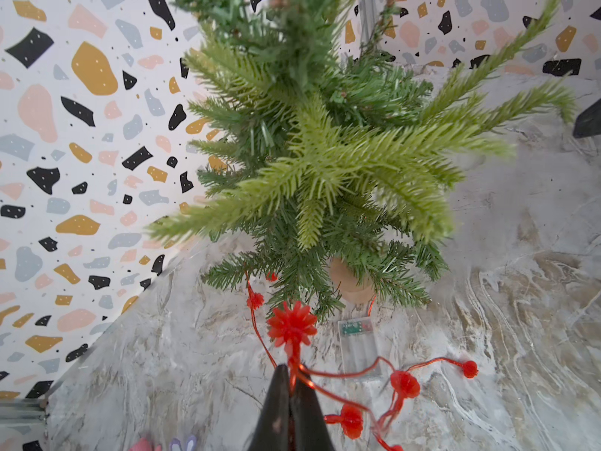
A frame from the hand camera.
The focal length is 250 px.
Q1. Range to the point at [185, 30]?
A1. 46.0 centimetres

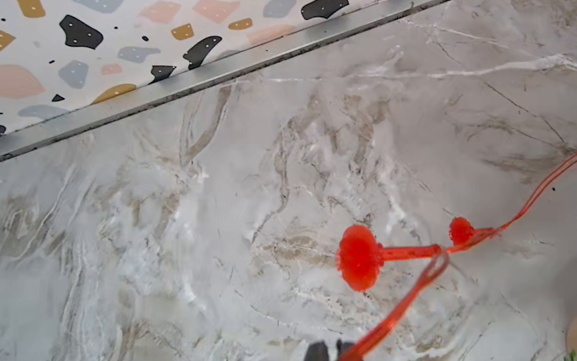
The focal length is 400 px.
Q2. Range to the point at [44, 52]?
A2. 39.0 centimetres

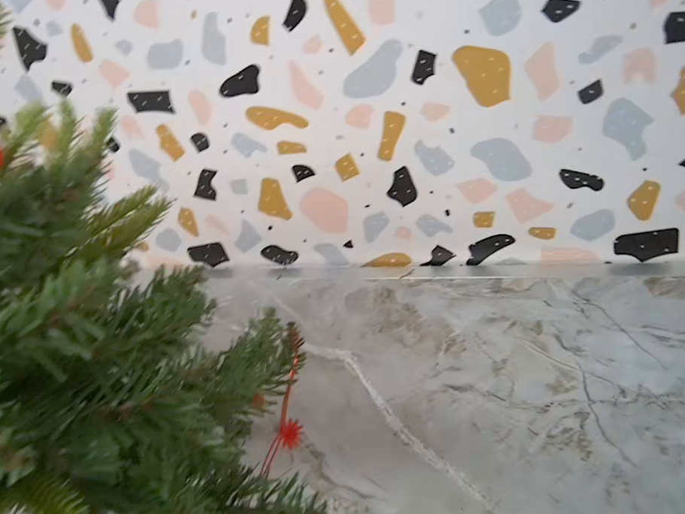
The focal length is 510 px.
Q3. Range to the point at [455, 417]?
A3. 43.6 centimetres

